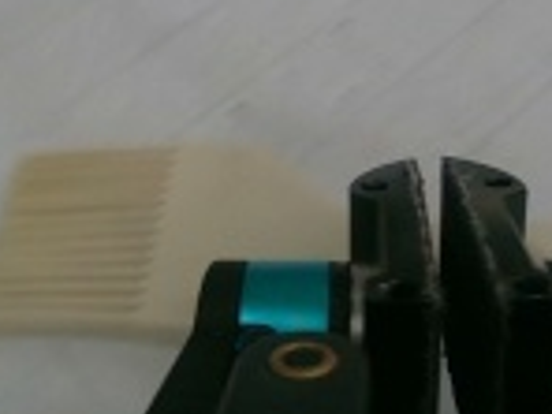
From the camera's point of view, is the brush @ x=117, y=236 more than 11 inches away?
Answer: No.
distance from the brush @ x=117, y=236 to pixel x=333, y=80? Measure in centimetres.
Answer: Approximately 4.8 centimetres.
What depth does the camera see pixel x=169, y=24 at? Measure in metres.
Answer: Approximately 0.162 metres.
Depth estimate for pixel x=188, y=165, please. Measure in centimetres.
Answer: Approximately 14.3 centimetres.
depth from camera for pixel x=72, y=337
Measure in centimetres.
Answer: Approximately 12.8 centimetres.
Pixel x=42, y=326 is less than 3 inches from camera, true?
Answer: No.
